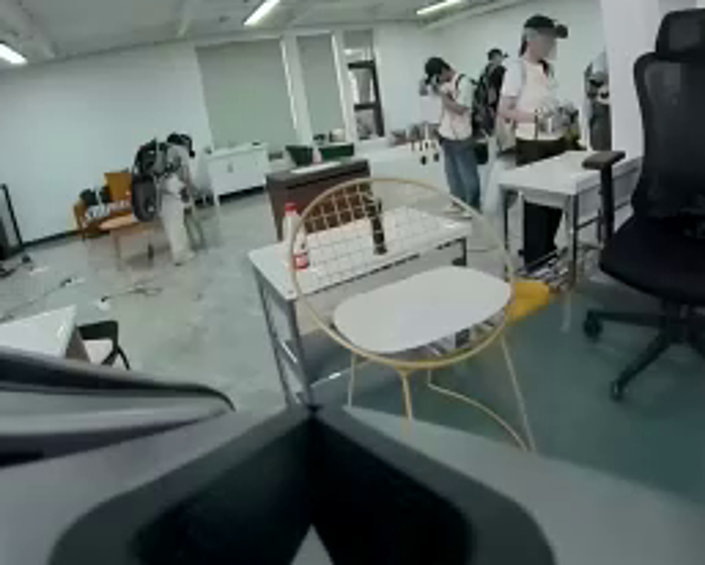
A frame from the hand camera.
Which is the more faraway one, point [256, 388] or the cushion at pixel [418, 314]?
That's point [256, 388].
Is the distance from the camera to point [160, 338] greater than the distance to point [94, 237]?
no
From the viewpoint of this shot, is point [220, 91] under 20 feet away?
yes
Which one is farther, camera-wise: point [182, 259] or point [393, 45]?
It would be point [393, 45].
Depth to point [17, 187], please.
14 feet.
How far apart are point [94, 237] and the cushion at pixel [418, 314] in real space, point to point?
My estimate is 18 feet.
